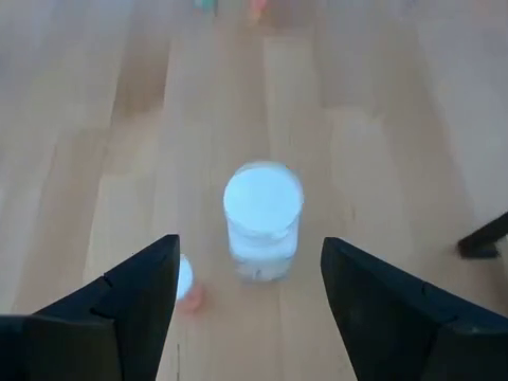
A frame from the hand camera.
Query: Before I pick it up, is the white bottle at pixel (x=264, y=189) wider than 0.75 inches? Answer yes or no.
Result: Yes.
Query: How far away does the white bottle at pixel (x=264, y=189) sit from the point where this was shot? Use a full sentence.
Result: Measured from the camera, the white bottle at pixel (x=264, y=189) is 6.7 inches away.
